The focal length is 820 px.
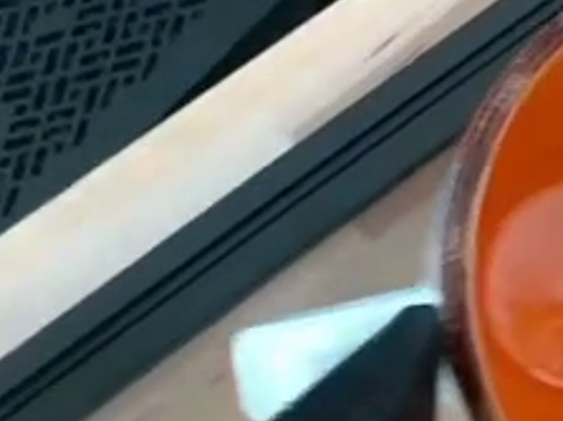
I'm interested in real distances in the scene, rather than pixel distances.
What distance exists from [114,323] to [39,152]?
29.3 centimetres

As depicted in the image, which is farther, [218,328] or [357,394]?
[218,328]

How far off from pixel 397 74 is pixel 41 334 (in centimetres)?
10.2

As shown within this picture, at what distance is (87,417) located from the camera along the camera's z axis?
20.2 cm

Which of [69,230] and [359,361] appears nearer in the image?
[359,361]

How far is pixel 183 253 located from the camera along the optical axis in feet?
0.654

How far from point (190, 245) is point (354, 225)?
39 millimetres

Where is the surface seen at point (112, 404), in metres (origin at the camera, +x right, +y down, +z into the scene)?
(-0.038, 0.046, 0.206)

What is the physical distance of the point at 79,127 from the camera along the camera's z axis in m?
0.471

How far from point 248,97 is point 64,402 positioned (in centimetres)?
8.2

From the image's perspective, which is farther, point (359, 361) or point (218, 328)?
point (218, 328)

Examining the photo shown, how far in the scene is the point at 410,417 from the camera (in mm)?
80

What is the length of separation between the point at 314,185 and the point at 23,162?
0.310 meters

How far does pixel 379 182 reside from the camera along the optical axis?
0.198m

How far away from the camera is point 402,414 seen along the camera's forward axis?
76mm

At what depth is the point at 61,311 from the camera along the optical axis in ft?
0.658

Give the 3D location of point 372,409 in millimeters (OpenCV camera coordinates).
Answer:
(8, 18, 75)

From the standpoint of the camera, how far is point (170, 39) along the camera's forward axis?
47.2cm

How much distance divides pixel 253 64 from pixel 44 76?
29.6 cm

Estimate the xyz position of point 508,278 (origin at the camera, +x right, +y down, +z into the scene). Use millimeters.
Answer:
(39, 12, 135)

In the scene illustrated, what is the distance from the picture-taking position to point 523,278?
135mm
